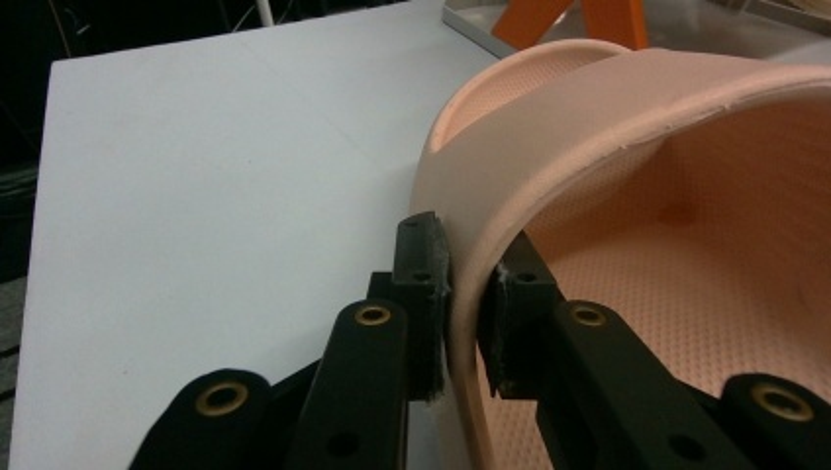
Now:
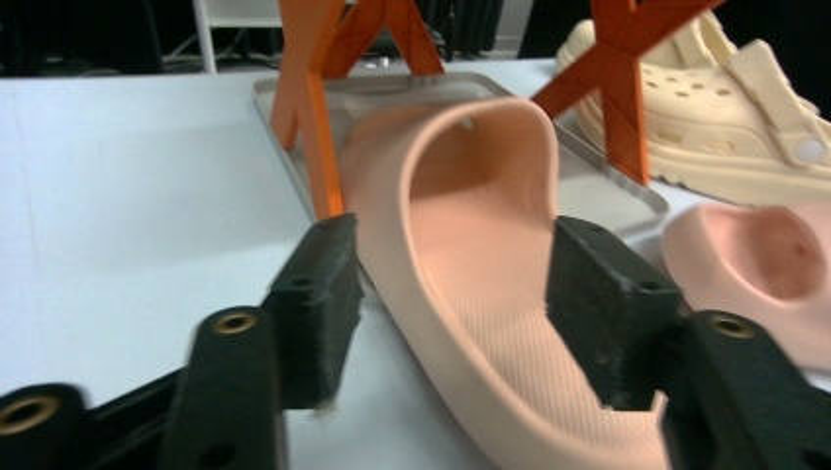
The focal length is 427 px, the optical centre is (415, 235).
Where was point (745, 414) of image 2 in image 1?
on the gripper
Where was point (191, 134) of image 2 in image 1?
[410, 54]
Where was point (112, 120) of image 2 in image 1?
[335, 52]
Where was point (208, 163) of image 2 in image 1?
[446, 75]
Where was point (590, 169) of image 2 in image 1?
[818, 36]
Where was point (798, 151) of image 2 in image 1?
out of view
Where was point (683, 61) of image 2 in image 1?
out of view
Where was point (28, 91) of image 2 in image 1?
[249, 40]
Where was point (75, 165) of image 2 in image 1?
[336, 91]
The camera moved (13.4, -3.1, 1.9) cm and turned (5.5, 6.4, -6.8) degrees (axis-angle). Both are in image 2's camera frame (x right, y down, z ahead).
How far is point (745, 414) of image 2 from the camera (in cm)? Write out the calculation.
Match in image 1: it moves with the camera, so can't triangulate
Depth ≈ 5.1 cm
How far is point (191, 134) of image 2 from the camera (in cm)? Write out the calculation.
Match in image 1: (410, 54)
Lens distortion: small
With the camera's turn undone = (410, 54) rotated by (-5.5, -6.4, 6.8) degrees = (382, 98)
Disparity in x = 382 − 191 = 191 px
Pixels from centre = 382 − 415 = -33 px
Depth = (focal length × move right − pixels from centre × move ahead) ÷ disparity = (427 × 13.4 − (-33) × 1.9) ÷ 191 = (5721.8 − (-62.7)) ÷ 191 = 5784.5 ÷ 191 = 30.3 cm
